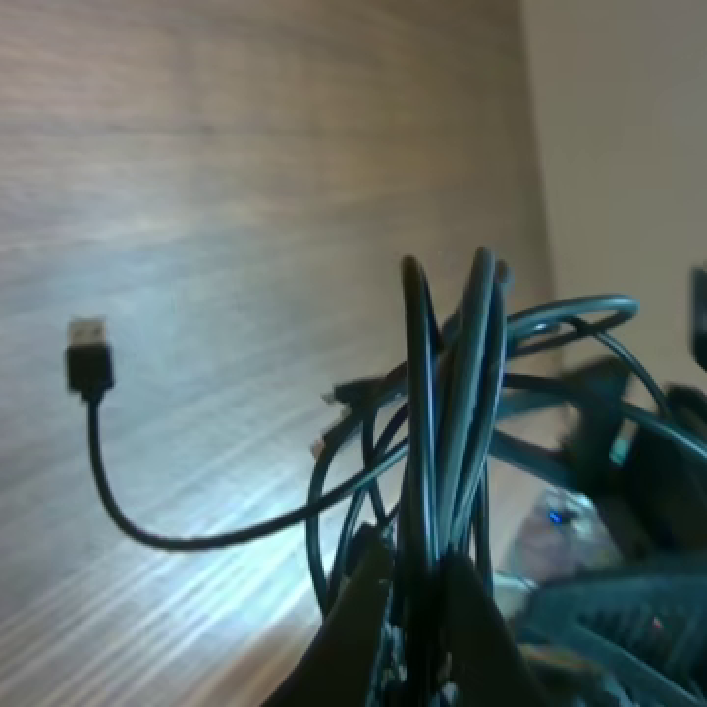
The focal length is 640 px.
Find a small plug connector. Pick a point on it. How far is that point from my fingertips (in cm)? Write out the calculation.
Where the fingertips would meet: at (415, 580), depth: about 9.5 cm
Small plug connector: at (91, 370), depth: about 27.8 cm
Forward = object depth - fingertip depth = 27.8 - 9.5 = 18.3 cm
Right of the fingertips: about -14.4 cm
Down from the fingertips: about -2.7 cm
Distance = sqrt(forward^2 + right^2 + down^2) = sqrt(18.3^2 + (-14.4)^2 + (-2.7)^2) = 23.4 cm
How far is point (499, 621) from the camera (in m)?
0.071
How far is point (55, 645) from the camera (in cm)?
26.3
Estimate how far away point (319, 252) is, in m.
0.423
